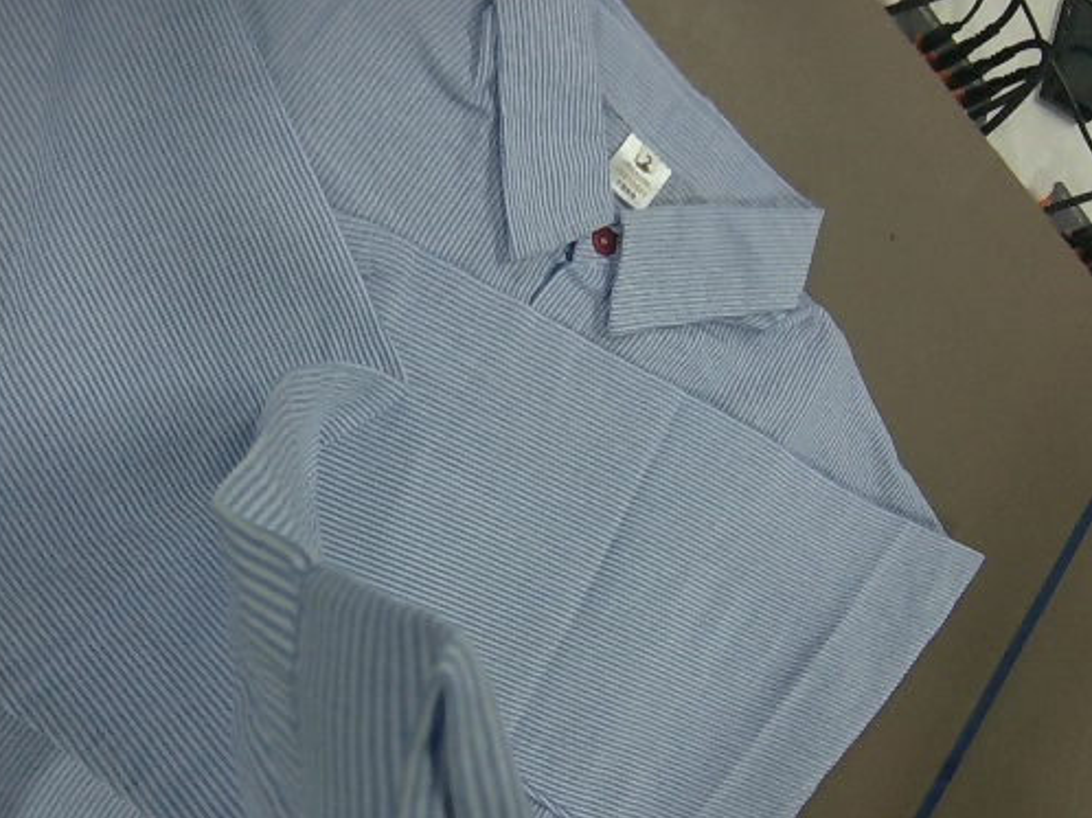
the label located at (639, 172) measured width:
24 mm
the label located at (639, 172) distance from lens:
433 mm
